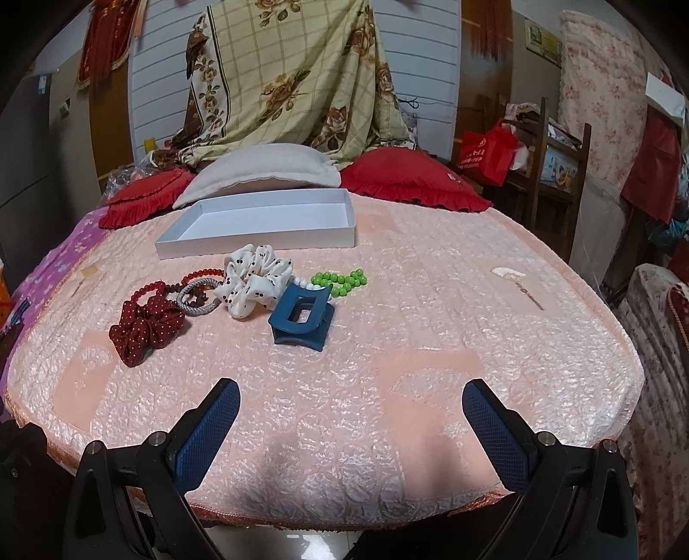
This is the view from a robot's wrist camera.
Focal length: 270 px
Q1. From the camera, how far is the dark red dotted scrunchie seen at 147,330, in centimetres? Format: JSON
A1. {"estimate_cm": 21.4}

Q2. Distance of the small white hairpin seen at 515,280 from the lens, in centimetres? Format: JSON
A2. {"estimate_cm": 34.0}

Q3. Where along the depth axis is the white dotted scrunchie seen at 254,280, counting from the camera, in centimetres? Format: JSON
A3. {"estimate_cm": 24.9}

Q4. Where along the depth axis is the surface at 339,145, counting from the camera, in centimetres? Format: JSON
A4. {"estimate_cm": 102.1}

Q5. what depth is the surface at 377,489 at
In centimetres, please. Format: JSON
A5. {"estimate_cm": 14.6}

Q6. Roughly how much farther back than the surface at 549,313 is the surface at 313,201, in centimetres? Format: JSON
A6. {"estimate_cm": 24.9}

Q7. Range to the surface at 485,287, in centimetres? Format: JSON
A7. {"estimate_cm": 32.3}

